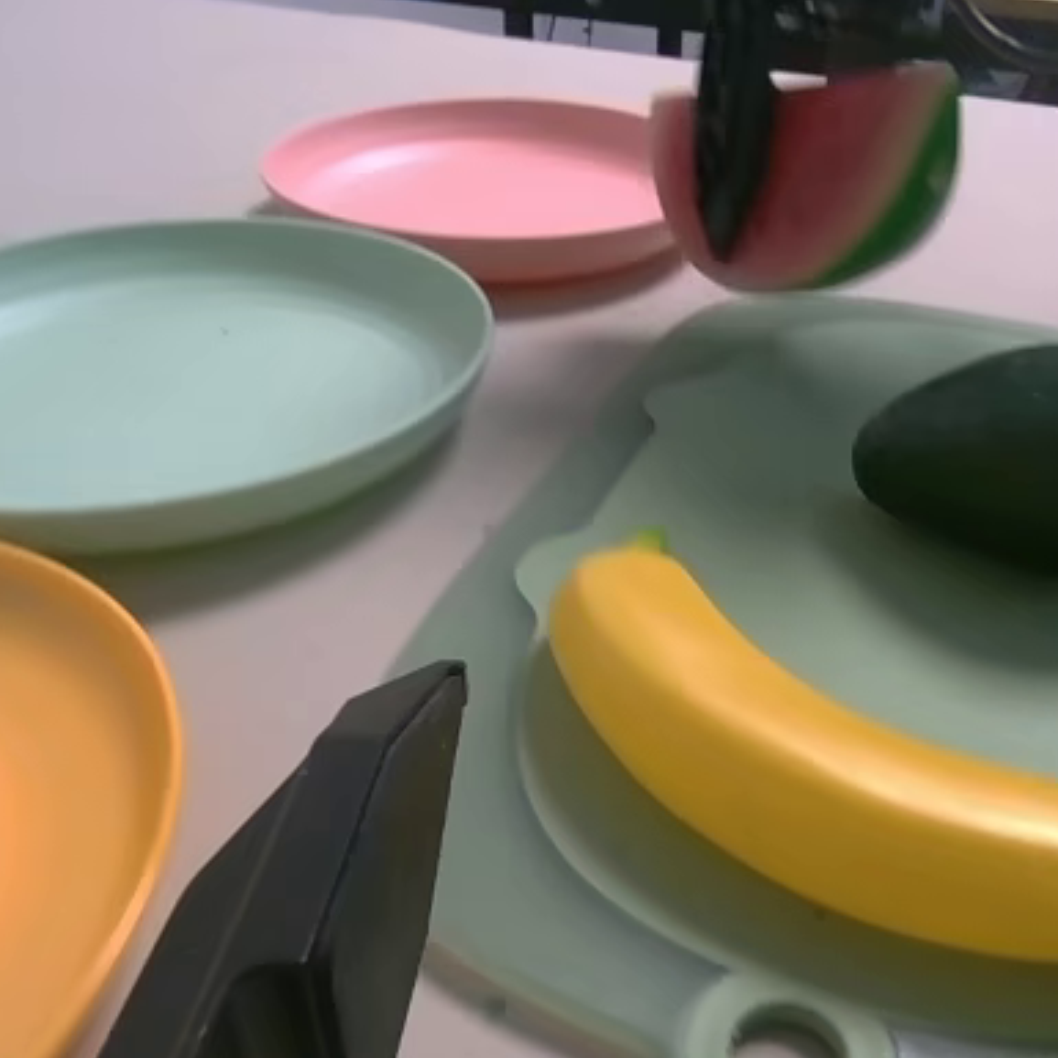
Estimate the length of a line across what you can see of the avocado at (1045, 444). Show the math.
Real span ≈ 5.3 cm
Edge pixels: (1045, 347), (1045, 572)
Apparent span = 572 - 347 = 225 px
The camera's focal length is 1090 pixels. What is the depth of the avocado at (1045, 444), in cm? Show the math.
Depth = focal length * real span / apparent span = 1090 * 5.3 / 225 = 25.7 cm
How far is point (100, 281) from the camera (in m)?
0.37
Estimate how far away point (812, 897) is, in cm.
19.1
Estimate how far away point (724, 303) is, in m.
0.41
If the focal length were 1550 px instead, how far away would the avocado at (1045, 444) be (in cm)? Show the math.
Depth = focal length * real span / apparent span = 1550 * 5.3 / 225 = 36.5 cm
